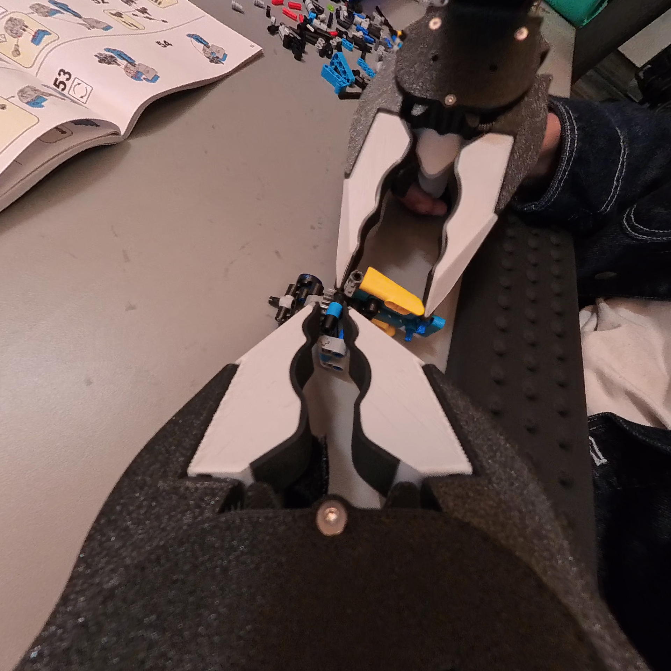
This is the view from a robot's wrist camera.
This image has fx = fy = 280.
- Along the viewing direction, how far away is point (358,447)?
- Approx. 3.0 inches
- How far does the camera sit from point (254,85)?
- Approx. 9.8 inches
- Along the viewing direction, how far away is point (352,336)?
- Approx. 4.6 inches
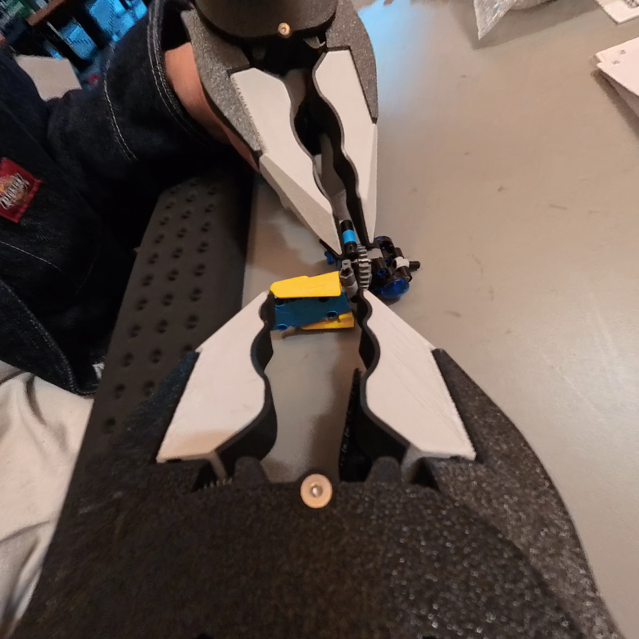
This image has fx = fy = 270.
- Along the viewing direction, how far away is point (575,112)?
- Approx. 6.7 inches
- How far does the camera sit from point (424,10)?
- Approx. 10.8 inches
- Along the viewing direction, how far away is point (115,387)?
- Approx. 7.0 inches
